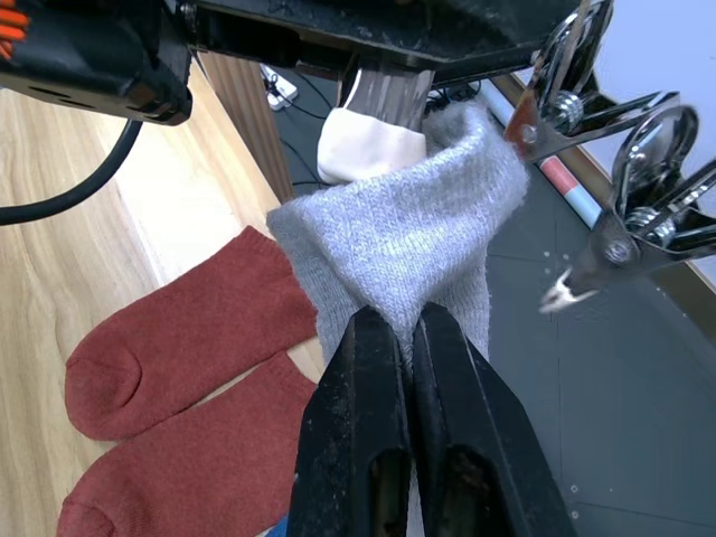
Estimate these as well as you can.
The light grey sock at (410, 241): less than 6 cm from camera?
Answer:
no
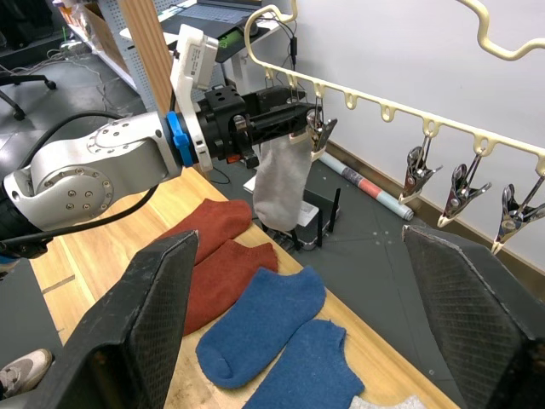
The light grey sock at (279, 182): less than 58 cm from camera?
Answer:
yes
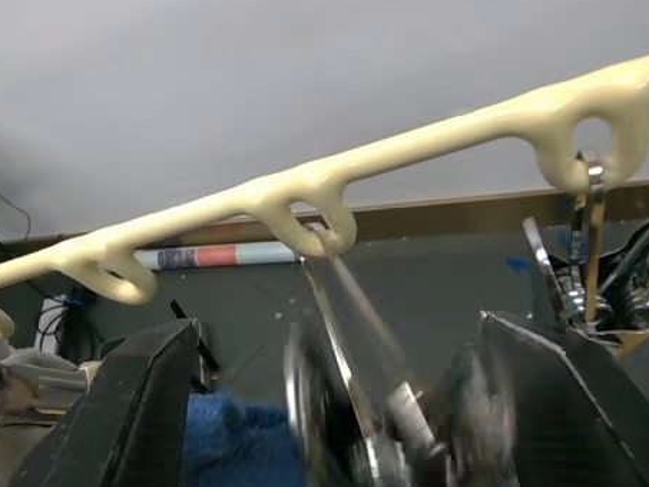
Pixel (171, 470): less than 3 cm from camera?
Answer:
no
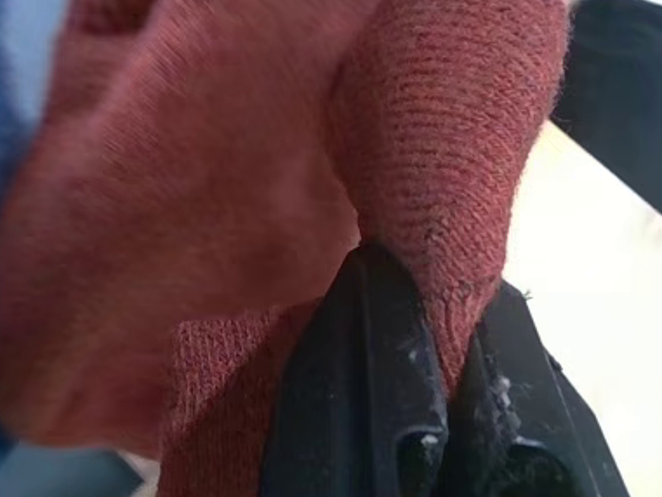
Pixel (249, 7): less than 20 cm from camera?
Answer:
yes
